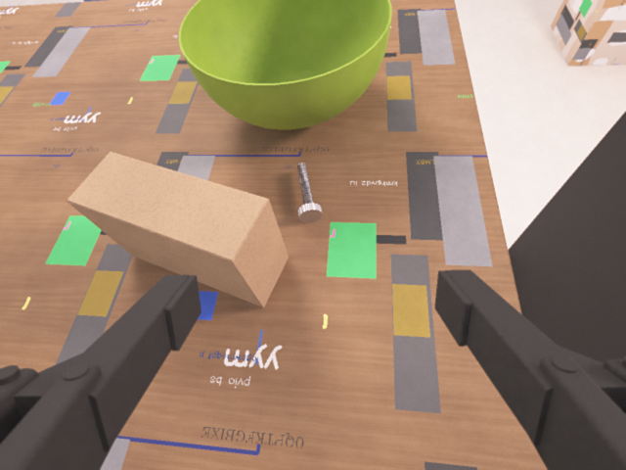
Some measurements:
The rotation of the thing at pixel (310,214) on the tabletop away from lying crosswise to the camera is 81°.
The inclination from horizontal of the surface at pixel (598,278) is 90°.
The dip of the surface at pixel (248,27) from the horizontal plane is 65°.
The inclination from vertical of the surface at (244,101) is 6°.
